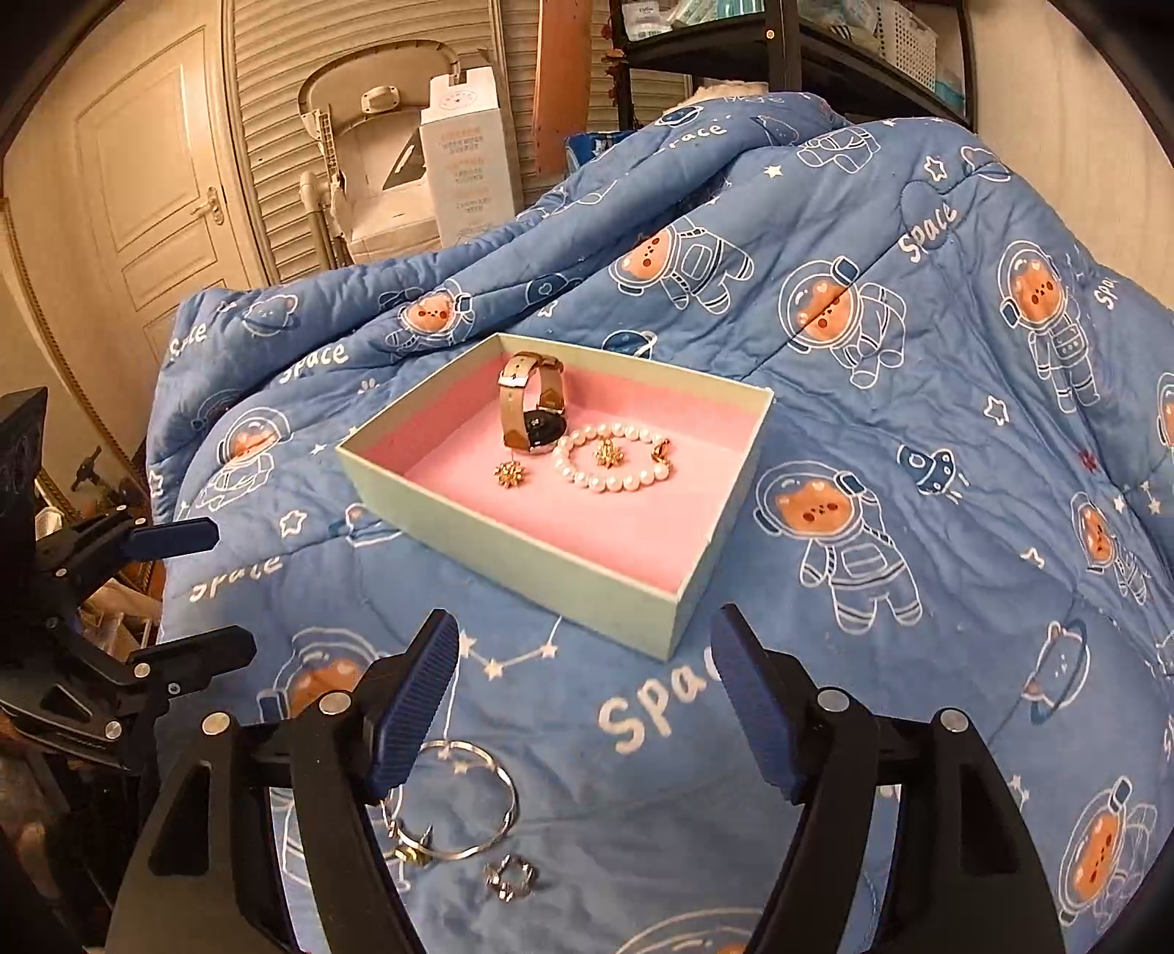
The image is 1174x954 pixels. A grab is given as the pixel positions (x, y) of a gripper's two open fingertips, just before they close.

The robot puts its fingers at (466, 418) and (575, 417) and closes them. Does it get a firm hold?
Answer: Yes

